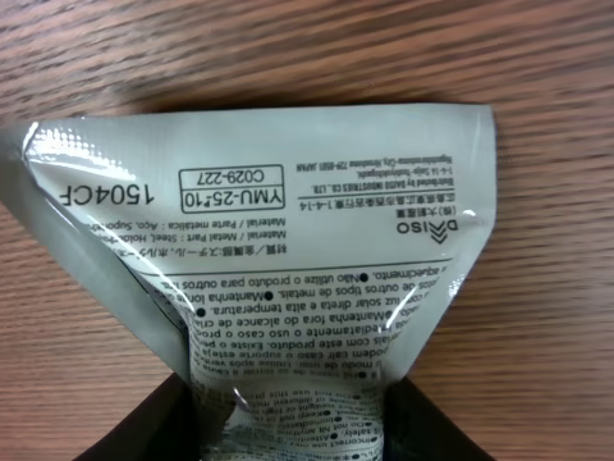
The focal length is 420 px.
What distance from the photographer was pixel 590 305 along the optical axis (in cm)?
8.6

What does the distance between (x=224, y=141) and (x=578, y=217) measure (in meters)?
0.064

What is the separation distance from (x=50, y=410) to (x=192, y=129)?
0.113 m

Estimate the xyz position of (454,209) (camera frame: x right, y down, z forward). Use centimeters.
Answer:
(2.4, -0.3, 6.8)

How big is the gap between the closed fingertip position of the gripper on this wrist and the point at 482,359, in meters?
0.045

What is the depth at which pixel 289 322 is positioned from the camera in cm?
6.8

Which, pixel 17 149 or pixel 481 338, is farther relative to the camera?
pixel 481 338

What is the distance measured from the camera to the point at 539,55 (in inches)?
2.51

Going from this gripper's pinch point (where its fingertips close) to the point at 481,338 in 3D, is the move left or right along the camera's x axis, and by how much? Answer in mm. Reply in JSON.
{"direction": "right", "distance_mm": 43}

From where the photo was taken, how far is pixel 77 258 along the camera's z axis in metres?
0.066

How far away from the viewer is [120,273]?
0.216ft

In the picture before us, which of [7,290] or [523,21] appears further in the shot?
[7,290]

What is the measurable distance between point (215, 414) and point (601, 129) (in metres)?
0.080

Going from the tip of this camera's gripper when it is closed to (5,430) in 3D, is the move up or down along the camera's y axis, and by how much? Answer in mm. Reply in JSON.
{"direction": "down", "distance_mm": 33}

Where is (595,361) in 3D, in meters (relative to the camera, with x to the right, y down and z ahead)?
(0.064, 0.029, 0.094)

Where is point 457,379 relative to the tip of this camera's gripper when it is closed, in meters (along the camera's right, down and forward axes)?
(0.040, 0.001, 0.006)

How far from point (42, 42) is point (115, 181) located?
0.030m

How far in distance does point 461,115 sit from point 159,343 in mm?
63

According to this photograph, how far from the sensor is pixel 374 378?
7.3 cm

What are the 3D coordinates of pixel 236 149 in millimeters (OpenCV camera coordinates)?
(-11, -13, 64)

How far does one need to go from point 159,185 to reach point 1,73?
40 millimetres

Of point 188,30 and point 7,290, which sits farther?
point 7,290

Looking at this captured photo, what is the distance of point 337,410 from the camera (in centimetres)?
7.3

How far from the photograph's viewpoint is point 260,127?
0.210 feet

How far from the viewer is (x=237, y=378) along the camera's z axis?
0.228 feet
